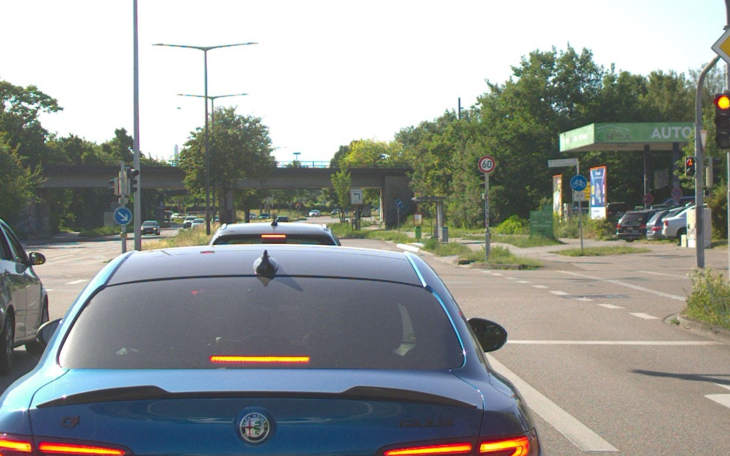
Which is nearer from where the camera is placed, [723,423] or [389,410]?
[389,410]

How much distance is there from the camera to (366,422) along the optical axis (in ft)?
15.0

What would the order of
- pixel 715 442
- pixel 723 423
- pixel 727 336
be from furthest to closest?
pixel 727 336 > pixel 723 423 > pixel 715 442

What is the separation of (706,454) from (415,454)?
711cm

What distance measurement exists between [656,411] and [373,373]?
31.1 ft

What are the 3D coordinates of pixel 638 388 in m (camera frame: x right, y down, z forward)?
(2.53, 1.48, 15.76)

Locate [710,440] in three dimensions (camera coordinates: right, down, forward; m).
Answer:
(2.45, 1.50, 12.06)

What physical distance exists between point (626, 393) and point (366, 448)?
11.2m

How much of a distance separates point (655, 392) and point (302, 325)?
1114 centimetres

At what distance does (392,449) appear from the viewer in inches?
180

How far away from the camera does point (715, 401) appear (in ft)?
48.5

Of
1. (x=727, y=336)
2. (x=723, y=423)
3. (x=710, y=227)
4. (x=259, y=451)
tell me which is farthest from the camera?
(x=710, y=227)

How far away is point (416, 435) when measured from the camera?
460cm

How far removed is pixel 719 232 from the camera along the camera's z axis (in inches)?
2379

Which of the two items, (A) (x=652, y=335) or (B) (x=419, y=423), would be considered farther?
(A) (x=652, y=335)

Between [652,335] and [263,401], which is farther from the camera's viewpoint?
[652,335]

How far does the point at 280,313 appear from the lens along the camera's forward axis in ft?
17.0

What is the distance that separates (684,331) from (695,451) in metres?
12.0

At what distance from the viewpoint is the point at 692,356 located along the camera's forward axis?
1936 centimetres

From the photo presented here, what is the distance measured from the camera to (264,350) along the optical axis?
15.3 ft

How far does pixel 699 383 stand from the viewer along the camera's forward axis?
16.3 meters

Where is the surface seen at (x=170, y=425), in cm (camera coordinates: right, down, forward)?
(-52, 53, 456)

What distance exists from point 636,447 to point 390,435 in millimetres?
7318
